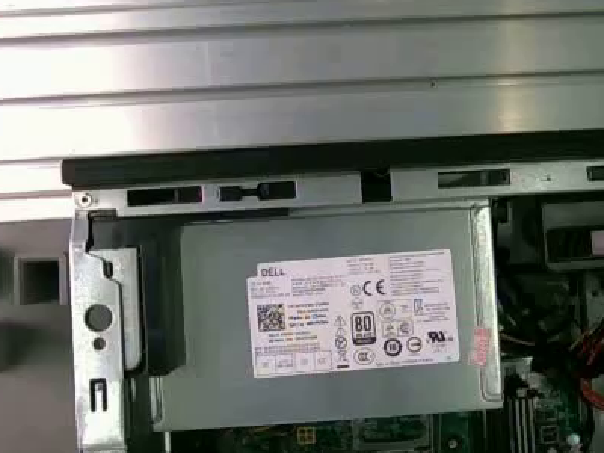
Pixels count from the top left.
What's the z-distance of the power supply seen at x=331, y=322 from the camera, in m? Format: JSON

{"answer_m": 0.222}

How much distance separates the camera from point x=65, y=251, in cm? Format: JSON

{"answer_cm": 37.5}

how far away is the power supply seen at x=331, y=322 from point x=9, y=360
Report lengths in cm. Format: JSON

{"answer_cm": 24.9}

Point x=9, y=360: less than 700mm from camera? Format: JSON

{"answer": true}

